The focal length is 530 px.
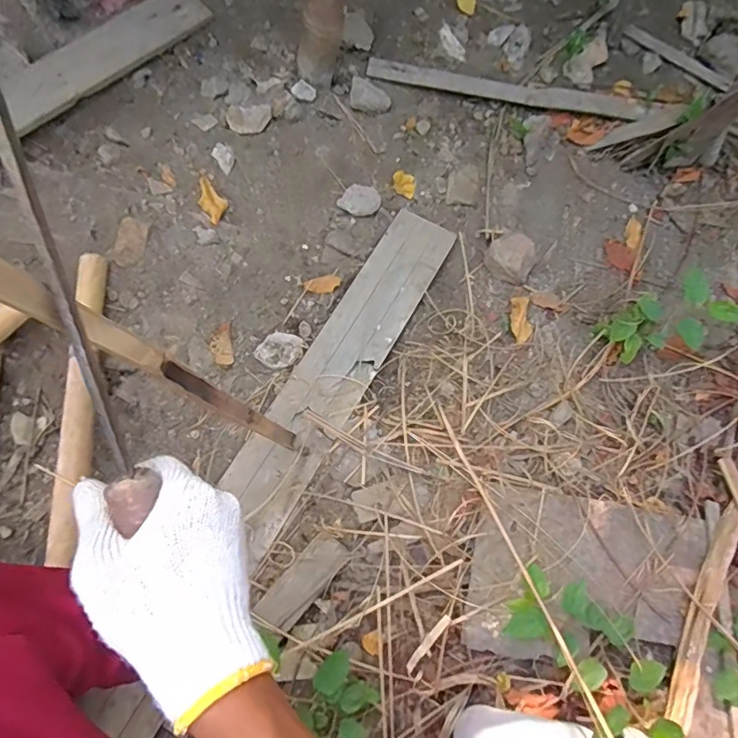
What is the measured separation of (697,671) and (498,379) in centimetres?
43.6

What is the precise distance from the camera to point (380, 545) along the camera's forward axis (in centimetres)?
69.3

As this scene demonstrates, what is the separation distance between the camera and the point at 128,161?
0.860 meters

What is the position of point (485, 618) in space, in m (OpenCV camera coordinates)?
(0.153, 0.328, 0.688)

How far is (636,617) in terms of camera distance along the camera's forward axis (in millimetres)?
691

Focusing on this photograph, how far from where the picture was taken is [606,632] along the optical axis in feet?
2.143

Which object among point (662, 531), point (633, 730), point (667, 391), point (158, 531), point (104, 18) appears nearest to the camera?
point (158, 531)

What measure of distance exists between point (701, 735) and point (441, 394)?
0.519 meters

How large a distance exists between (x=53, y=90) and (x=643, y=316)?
0.992m

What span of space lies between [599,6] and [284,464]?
3.361 feet

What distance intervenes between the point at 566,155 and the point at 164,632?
97.4cm

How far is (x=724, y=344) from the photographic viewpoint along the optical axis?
851mm

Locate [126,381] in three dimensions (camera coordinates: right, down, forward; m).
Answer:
(-0.360, 0.019, 0.778)

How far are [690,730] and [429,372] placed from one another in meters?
0.543

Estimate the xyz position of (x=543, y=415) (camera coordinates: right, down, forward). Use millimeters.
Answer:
(260, 69, 784)

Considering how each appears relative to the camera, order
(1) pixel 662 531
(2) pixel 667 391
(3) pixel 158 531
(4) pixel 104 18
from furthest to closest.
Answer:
1. (4) pixel 104 18
2. (2) pixel 667 391
3. (1) pixel 662 531
4. (3) pixel 158 531

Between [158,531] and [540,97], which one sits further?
[540,97]

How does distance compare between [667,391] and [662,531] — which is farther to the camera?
[667,391]

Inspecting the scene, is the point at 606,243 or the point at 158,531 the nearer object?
the point at 158,531

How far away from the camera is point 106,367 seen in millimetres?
766

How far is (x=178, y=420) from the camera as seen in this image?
771mm

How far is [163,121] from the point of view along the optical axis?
0.880 meters

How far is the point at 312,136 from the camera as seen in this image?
2.999ft
